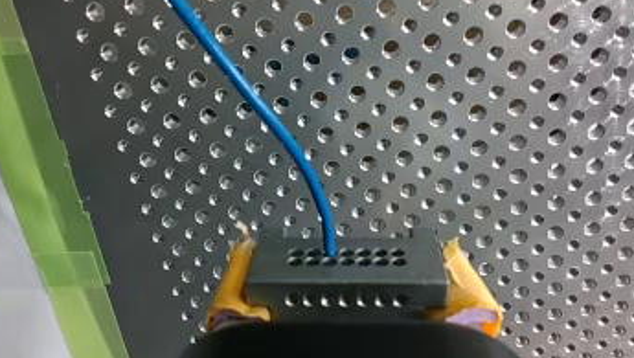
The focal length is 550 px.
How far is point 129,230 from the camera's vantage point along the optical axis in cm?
33.2

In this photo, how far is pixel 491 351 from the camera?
0.079 m

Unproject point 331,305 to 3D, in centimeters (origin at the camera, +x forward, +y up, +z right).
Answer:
(11.2, -2.6, 0.3)

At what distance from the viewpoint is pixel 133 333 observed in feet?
1.209

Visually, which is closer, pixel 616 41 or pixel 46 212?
pixel 616 41

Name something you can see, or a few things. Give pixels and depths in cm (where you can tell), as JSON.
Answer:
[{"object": "black connector", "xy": [348, 272], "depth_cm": 11.3}, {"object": "blue cable", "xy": [250, 94]}]

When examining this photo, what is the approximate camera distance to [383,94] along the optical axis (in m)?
0.285

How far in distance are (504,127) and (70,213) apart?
0.250 meters

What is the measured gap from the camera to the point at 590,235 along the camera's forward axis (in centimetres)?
31.5

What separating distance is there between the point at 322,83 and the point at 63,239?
0.184 m

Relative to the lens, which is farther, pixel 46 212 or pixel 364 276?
pixel 46 212

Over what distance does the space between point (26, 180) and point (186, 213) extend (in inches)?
3.57

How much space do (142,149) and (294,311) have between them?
0.219 m

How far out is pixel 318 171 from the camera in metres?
0.307

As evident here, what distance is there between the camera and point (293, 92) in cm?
28.7

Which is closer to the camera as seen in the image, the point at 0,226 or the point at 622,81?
the point at 622,81

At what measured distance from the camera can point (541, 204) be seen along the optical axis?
1.011ft

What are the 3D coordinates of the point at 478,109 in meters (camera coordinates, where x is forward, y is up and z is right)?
(0.292, 0.037, 0.086)
